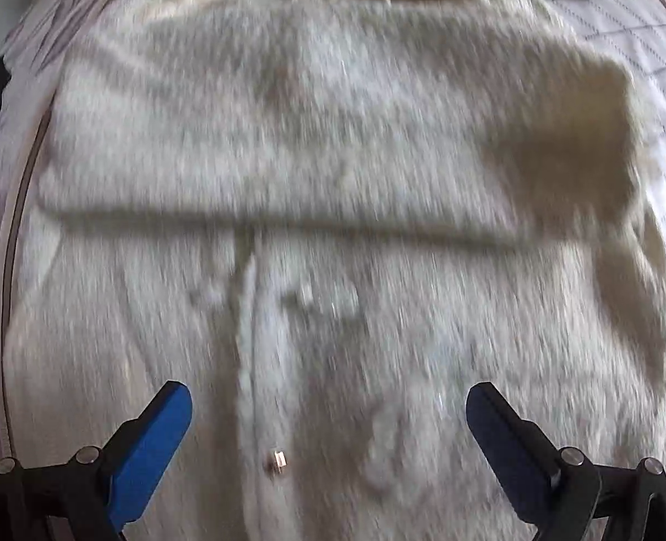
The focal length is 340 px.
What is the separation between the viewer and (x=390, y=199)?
0.164 m

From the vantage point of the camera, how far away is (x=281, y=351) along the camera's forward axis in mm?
162

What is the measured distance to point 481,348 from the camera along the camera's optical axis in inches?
6.01

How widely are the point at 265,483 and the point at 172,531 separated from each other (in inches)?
3.39

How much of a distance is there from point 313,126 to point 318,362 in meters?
0.129

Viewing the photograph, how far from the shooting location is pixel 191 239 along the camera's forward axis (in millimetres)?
182

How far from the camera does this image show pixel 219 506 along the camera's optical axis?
15.0cm

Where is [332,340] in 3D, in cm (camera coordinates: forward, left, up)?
(16.5, 0.0, -3.5)

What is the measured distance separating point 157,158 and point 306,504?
0.229 m

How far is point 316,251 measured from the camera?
0.170 meters

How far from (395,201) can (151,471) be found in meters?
0.152

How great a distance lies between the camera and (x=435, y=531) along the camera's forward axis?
12.9 cm

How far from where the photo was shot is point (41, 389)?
187mm

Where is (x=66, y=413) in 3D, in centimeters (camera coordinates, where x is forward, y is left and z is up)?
(17.8, 20.1, -10.6)

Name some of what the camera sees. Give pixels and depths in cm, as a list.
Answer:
- cream fuzzy cardigan (323, 253): 16.9 cm
